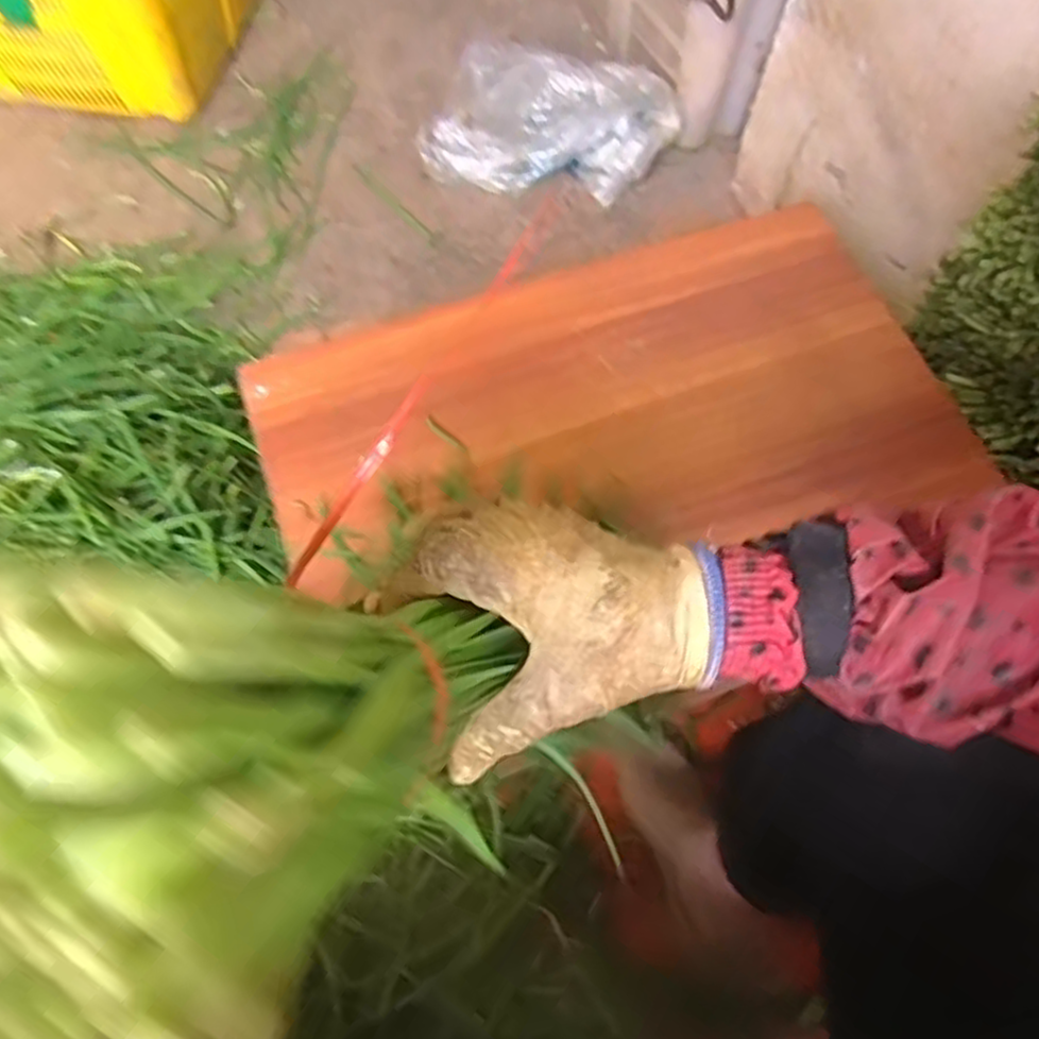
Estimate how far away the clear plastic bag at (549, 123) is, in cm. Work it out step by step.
Edge pixels: (447, 99), (673, 142)
True size ≈ 32.6 cm
Apparent size = √((673 - 447)² + (142 - 99)²) = 230 px
Focal length ≈ 780 px
Depth = focal length × true size / apparent size = 780 × 32.6 / 230 = 110.6 cm
